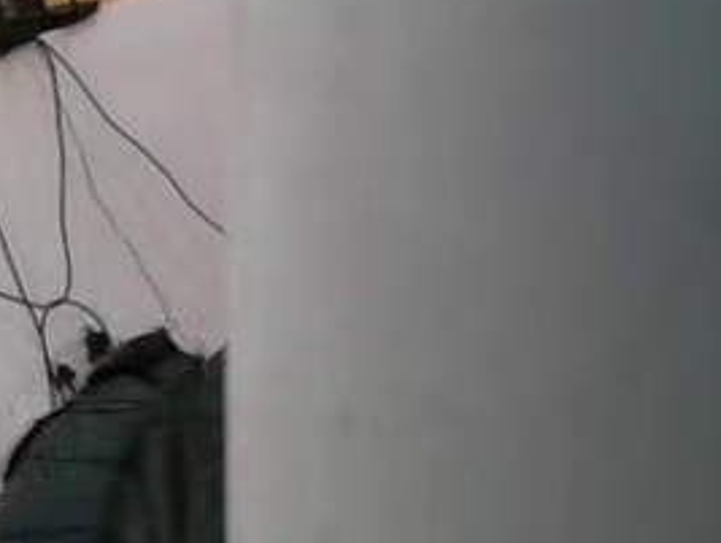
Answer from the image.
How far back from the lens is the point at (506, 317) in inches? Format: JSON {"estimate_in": 1.8}
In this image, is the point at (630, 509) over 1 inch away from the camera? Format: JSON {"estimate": true}
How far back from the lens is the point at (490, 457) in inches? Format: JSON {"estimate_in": 1.9}
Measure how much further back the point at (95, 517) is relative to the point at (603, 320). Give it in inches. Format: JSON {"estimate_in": 1.1}
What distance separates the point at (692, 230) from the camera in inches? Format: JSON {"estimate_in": 1.6}
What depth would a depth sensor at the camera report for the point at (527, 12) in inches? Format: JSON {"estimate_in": 1.7}
